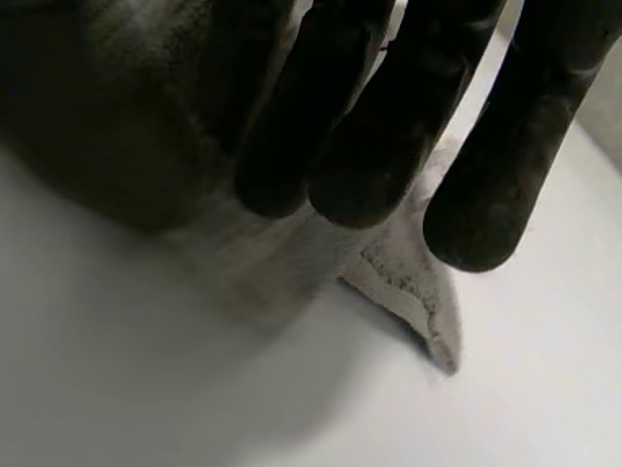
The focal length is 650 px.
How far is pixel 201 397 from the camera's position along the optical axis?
4.65 inches

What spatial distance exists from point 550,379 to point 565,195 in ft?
0.671

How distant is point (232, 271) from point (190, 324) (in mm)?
22

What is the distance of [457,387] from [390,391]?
30mm

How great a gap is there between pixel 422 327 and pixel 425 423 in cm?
3.3

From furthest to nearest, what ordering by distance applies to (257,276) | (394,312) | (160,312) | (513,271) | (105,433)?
1. (513,271)
2. (394,312)
3. (257,276)
4. (160,312)
5. (105,433)

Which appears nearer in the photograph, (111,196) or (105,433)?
(105,433)

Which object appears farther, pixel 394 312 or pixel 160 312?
pixel 394 312

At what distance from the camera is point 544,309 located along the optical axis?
0.832 ft

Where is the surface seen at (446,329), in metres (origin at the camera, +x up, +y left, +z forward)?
(-0.029, -0.040, 0.192)

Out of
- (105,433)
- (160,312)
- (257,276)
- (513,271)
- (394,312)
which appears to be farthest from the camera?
(513,271)

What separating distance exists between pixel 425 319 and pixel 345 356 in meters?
0.041

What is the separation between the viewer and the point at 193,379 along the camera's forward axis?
11.9cm

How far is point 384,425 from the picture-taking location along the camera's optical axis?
14.7cm

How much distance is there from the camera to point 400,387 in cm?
16.1

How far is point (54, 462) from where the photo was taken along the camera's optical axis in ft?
0.302

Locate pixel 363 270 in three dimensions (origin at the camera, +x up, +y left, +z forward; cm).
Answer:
(-1.0, -1.4, 18.1)

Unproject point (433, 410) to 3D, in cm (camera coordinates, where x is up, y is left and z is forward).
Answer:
(-4.5, -3.1, 16.4)

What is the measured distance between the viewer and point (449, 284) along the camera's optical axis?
8.17 inches

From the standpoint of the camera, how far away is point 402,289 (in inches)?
7.36

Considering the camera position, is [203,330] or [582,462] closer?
[203,330]

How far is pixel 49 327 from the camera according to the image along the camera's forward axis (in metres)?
0.106

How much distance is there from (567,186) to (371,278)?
275 millimetres
